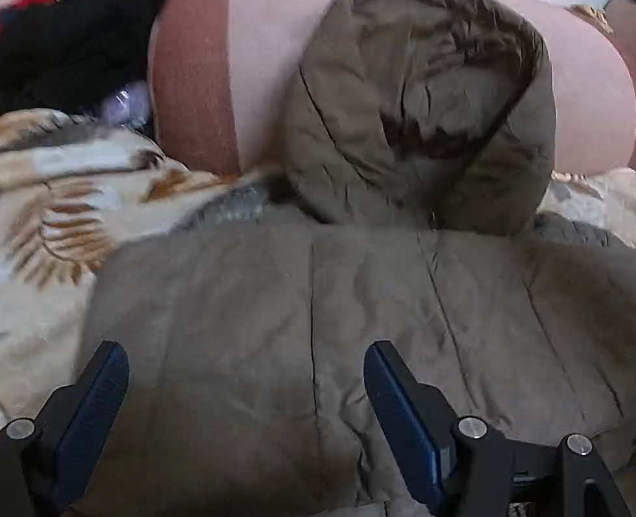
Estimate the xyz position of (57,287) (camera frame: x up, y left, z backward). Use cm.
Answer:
(-2.6, 21.4, -28.0)

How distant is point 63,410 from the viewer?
7.0 centimetres

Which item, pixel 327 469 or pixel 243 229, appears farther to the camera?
pixel 243 229

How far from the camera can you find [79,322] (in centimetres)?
25.4

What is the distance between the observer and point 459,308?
0.737 feet

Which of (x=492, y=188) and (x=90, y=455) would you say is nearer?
(x=90, y=455)

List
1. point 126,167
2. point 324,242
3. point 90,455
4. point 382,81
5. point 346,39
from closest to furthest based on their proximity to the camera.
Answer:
point 90,455
point 324,242
point 346,39
point 382,81
point 126,167

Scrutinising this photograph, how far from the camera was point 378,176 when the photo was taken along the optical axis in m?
0.338

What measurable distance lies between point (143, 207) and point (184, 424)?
0.279m

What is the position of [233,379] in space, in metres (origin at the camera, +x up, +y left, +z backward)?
(-0.055, 0.037, -0.173)

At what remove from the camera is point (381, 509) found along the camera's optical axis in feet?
0.500

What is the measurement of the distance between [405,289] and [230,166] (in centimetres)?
29.9

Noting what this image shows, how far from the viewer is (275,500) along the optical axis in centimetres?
14.6

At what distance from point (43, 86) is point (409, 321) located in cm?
52.7

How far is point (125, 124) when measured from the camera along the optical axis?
44.9 cm

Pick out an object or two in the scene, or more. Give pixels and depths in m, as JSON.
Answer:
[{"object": "grey-olive hooded padded jacket", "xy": [380, 327], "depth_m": 0.210}, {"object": "pink bolster", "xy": [224, 67], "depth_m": 0.399}]

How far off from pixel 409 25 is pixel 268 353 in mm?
330

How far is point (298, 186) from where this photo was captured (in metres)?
0.337
